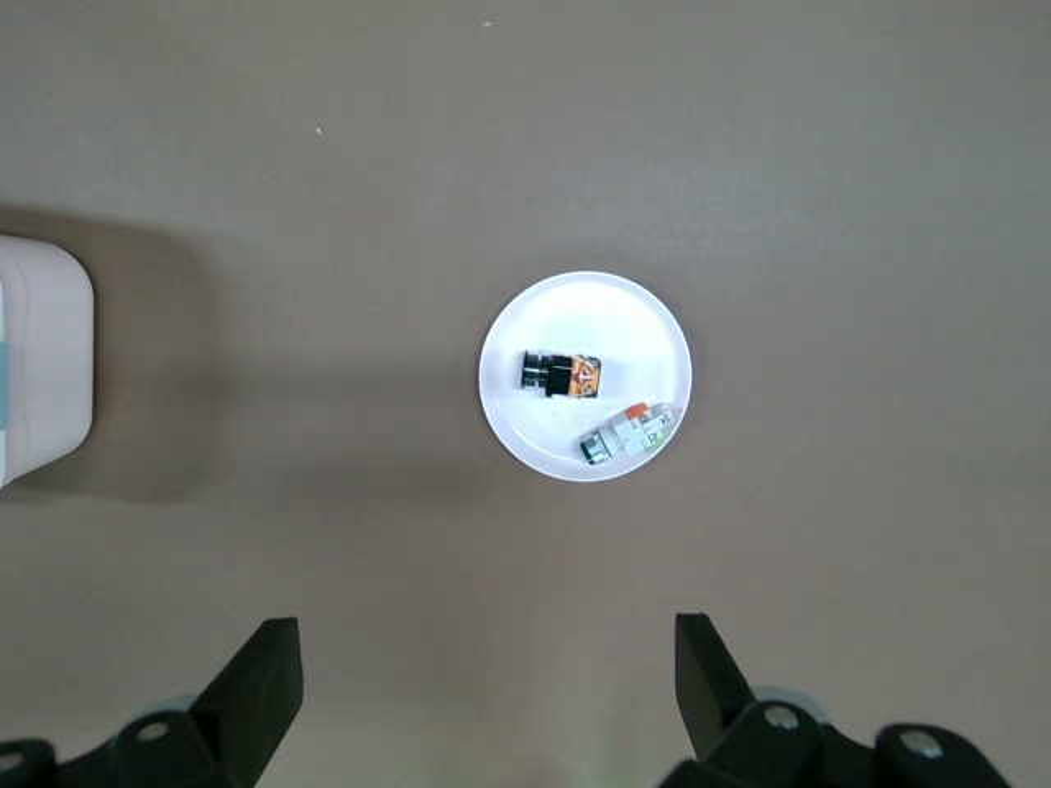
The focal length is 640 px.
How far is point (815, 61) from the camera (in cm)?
51.7
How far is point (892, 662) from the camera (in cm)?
60.8
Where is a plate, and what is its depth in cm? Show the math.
Location: (588, 312)
Edges: (478, 376), (690, 376)
Size in the image = 690 - 478 = 212 px
True size: about 18.5 cm
Depth = focal length * true size / size in the image = 640 * 18.5 / 212 = 55.8 cm
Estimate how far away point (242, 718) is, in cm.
11.9
